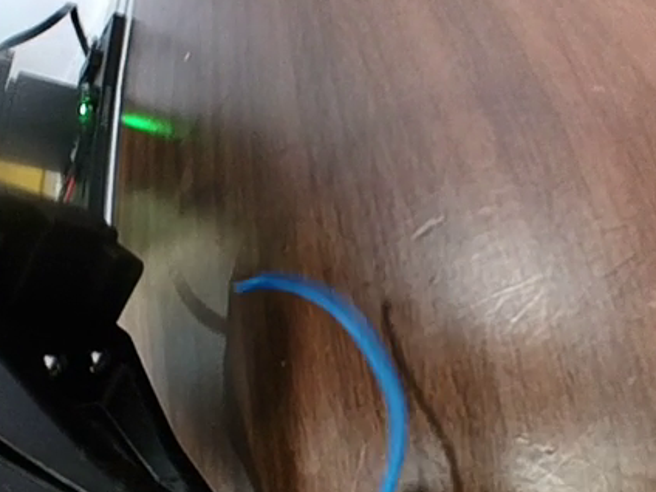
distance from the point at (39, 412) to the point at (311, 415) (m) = 0.063
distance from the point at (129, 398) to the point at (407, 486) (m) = 0.087
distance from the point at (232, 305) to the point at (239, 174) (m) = 0.041
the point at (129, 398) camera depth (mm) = 140
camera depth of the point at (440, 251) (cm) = 9.6
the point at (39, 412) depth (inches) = 4.0
